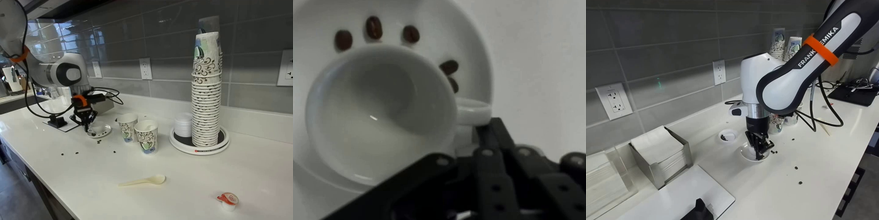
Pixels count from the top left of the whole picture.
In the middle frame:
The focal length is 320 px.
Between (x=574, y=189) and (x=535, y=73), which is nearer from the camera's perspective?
(x=574, y=189)

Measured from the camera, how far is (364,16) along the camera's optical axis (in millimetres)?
169

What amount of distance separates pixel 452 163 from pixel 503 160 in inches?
0.83

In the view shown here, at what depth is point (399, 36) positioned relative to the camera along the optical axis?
0.17 metres

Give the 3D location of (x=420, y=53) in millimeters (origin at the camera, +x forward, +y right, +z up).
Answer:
(180, -10, 32)

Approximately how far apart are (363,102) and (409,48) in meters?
0.04

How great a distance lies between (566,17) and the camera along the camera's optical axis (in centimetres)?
18.5

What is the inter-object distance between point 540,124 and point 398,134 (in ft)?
0.29

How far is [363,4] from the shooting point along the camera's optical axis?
16.7 cm

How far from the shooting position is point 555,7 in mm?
182

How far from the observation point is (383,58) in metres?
0.17

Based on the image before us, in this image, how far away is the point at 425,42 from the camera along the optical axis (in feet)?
0.59

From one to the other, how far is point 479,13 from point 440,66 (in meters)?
0.04

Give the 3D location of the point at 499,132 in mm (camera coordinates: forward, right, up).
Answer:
(150, 28, -10)

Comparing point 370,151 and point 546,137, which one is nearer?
point 370,151

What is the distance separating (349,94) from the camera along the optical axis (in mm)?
176

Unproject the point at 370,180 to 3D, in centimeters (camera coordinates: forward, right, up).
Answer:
(16.9, -3.6, -3.7)

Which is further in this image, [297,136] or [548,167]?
[297,136]

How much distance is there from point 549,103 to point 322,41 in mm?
139

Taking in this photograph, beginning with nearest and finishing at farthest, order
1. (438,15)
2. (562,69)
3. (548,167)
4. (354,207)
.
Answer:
(354,207) < (548,167) < (438,15) < (562,69)

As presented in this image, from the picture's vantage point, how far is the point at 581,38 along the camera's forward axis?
0.19 meters

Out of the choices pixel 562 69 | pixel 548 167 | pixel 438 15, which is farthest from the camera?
pixel 562 69

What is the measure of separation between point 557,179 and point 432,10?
0.11 metres
